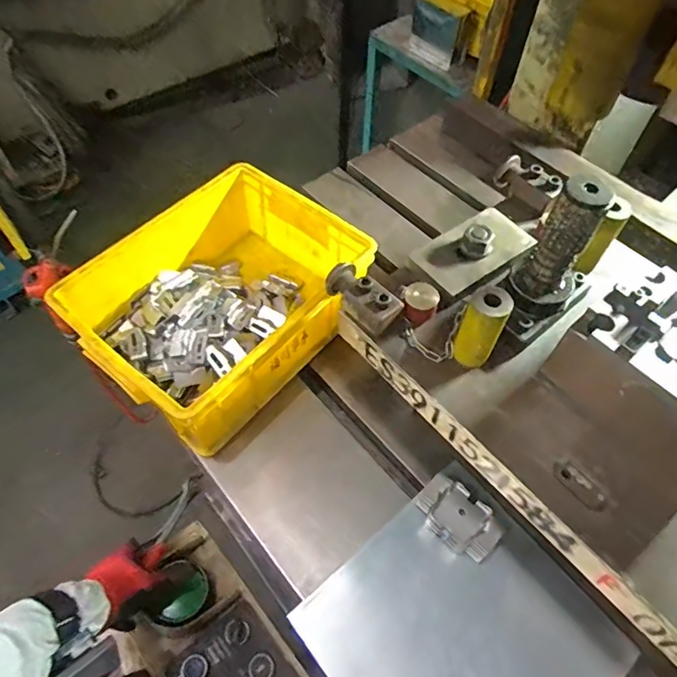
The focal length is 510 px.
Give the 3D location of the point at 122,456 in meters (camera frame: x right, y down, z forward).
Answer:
(-0.698, 0.381, 1.663)

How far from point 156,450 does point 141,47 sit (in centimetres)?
194.3

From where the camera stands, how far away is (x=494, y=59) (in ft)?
3.738

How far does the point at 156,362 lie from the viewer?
63.6 centimetres

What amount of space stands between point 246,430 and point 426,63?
3.946 ft

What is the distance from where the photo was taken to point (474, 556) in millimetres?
562

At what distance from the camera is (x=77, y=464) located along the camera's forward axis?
1.656 meters

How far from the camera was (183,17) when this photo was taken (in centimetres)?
229.0

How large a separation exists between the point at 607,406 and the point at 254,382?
0.394 m

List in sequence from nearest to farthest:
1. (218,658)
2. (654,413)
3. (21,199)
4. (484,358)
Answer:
(654,413) < (484,358) < (218,658) < (21,199)

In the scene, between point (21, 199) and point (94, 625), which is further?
point (21, 199)

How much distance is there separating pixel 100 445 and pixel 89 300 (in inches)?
45.18

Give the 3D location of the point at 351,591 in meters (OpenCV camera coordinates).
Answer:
(0.014, 0.279, 0.566)

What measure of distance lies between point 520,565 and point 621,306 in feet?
0.991

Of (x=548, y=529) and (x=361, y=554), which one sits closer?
(x=548, y=529)

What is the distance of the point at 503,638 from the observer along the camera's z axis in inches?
21.31

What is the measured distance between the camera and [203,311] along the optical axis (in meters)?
0.675

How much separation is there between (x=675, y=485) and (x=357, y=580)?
333 millimetres

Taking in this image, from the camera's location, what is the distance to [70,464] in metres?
1.652

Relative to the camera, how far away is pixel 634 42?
28.1cm

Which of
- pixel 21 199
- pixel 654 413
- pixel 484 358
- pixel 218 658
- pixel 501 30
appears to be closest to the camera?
pixel 654 413

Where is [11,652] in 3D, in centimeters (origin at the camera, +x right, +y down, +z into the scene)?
(-27.4, 26.3, 42.9)
